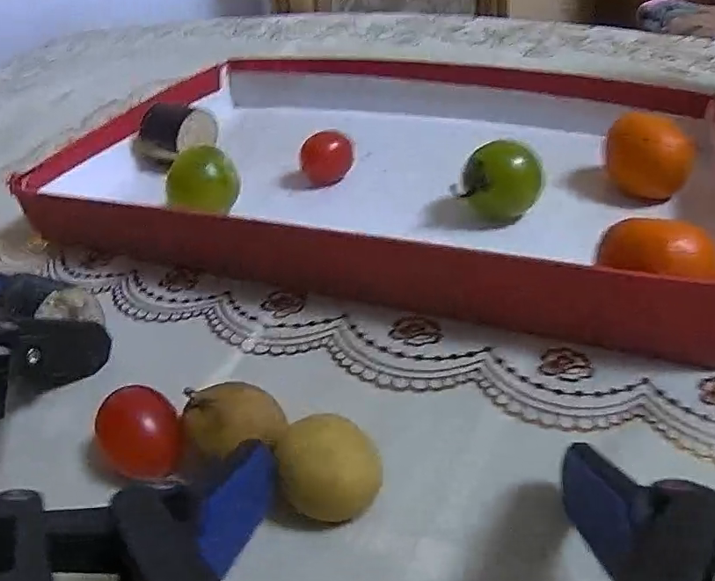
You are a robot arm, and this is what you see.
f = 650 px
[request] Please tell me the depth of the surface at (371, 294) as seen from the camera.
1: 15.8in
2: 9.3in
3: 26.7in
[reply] 2
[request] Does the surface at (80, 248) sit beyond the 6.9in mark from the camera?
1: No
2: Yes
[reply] 2
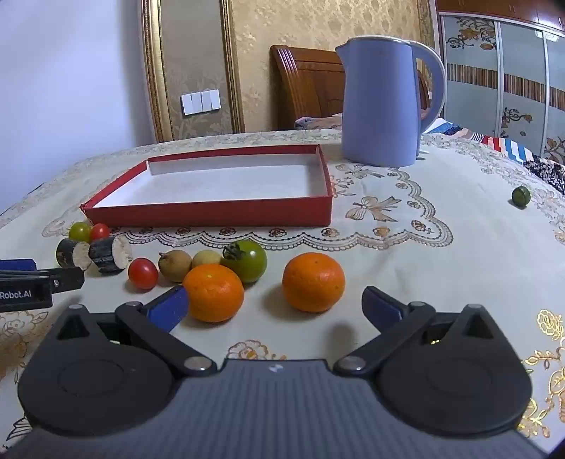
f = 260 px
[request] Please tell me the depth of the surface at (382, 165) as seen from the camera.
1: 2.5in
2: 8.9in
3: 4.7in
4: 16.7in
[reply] 4
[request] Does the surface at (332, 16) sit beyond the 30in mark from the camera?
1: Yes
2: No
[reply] 1
